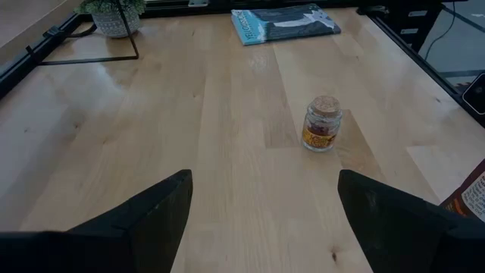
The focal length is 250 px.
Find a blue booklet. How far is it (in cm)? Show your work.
Pixel: (263, 26)
Edges: (235, 27), (332, 20)
Size in pixels = sqrt((332 - 235)^2 + (27 - 20)^2) = 97 px
Physical size: about 21.7 cm
Depth = focal length * physical size / size in pixels = 250 * 21.7 / 97 = 55.9 cm
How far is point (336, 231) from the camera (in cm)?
22.7
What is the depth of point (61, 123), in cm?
35.1
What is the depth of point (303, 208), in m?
0.244
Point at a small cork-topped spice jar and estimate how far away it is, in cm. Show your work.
Pixel: (323, 111)
Edges: (316, 151), (328, 95)
Size in pixels = sqrt((328 - 316)^2 + (151 - 95)^2) = 57 px
Physical size: about 6.6 cm
Depth = focal length * physical size / size in pixels = 250 * 6.6 / 57 = 28.9 cm
